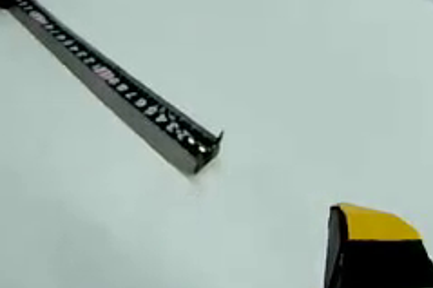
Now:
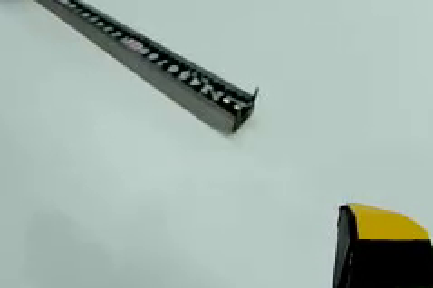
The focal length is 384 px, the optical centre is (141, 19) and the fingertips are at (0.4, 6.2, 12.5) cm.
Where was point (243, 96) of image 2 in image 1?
[208, 138]
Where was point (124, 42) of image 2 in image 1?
[95, 70]
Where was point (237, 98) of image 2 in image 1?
[201, 139]
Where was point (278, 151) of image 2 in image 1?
[246, 189]
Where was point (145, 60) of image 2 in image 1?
[114, 91]
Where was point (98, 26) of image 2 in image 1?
[73, 50]
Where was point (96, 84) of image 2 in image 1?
[68, 110]
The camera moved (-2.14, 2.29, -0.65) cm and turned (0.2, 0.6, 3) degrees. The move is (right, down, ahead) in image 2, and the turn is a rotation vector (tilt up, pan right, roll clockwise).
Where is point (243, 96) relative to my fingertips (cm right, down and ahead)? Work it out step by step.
Match in image 1: (208, 138)
Lens distortion: small
With the camera's turn undone = (208, 138) rotated by (-0.2, -0.6, -3) degrees = (210, 136)
Shift in y = 136 - 96 = 40 px
Pixels from centre = 136 - 19 = 117 px
Depth = (focal length × move down - pixels from centre × move ahead) / shift = (384 × 2.29 - 117 × (-0.65)) / 40 = (879.36 - (-76.05)) / 40 = 955.41 / 40 = 23.9 cm
Right of the camera ≈ 6.6 cm
Down from the camera ≈ 5.0 cm
Offset = (right, down, depth) - fingertips = (6.6, 5.0, 23.9) - (0.4, 6.2, 12.5) = (6.2, -1.2, 11.4) cm
Between the fingers? no
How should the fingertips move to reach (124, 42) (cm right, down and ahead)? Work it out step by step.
Match in image 1: (95, 70)
Lens distortion: small
With the camera's turn undone = (95, 70) rotated by (-0.2, -0.6, -3) degrees = (94, 74)
Shift in y = 74 - 42 = 32 px
Pixels from centre = 74 - 19 = 55 px
Depth = (focal length × move down - pixels from centre × move ahead) / shift = (384 × 2.29 - 55 × (-0.65)) / 32 = (879.36 - (-35.75)) / 32 = 915.11 / 32 = 28.6 cm
Right of the camera = (x - centre x) × depth / focal length = (124 - 141) × 28.6 / 384 = -1.3 cm
Down from the camera = (y - centre y) × depth / focal length = (42 - 19) × 28.6 / 384 = 1.7 cm
Offset = (right, down, depth) - fingertips = (-1.3, 1.7, 28.6) - (0.4, 6.2, 12.5) = (-1.7, -4.5, 16.1) cm
Between the fingers? no
